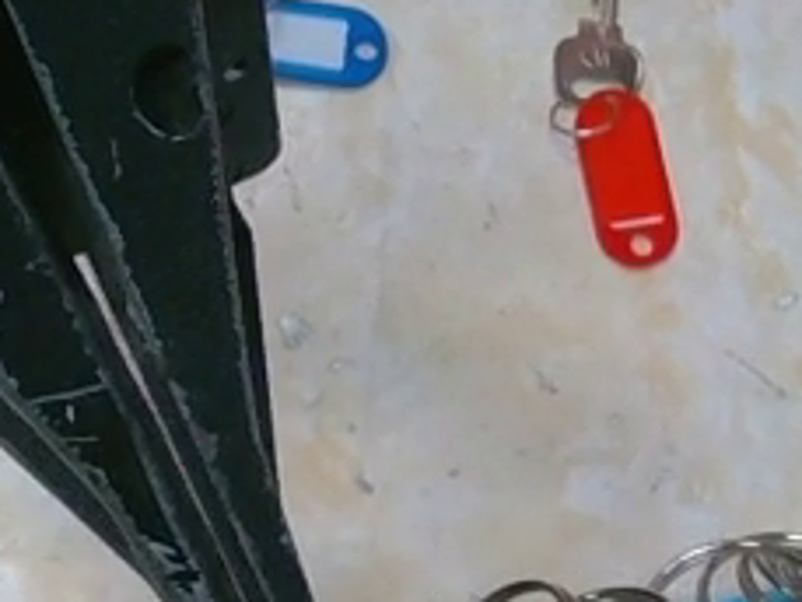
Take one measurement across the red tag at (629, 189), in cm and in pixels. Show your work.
Physical size ≈ 4.7 cm
Endpoints: (610, 93), (645, 265)
Size in pixels = √((645 - 610)² + (265 - 93)²) = 176 px
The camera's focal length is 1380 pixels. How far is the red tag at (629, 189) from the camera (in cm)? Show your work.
Depth = focal length · physical size / size in pixels = 1380 · 4.7 / 176 = 36.9 cm
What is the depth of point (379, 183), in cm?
36.0
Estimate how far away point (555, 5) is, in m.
0.372
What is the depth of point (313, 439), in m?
0.347
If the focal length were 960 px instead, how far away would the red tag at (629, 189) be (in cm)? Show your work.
Depth = focal length · physical size / size in pixels = 960 · 4.7 / 176 = 25.6 cm
